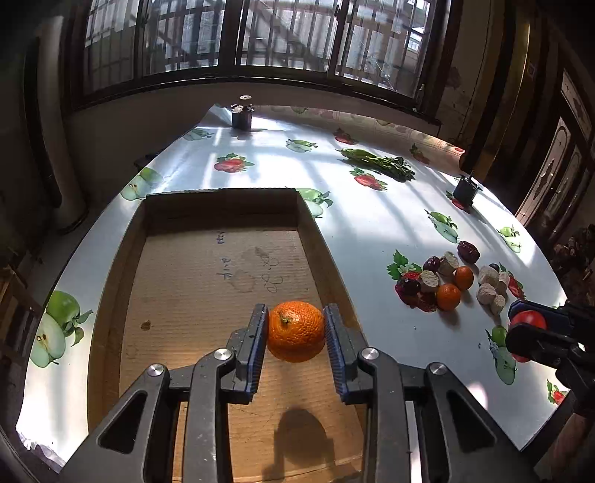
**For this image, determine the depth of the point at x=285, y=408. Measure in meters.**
About 0.141 m.

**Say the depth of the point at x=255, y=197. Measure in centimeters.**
About 26.4 cm.

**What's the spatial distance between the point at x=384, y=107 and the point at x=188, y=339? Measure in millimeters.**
About 1437 mm.

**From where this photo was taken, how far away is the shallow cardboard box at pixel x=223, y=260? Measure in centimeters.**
About 23.2 cm.

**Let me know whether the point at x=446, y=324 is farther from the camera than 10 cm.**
Yes.

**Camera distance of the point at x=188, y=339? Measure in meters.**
About 0.167 m.

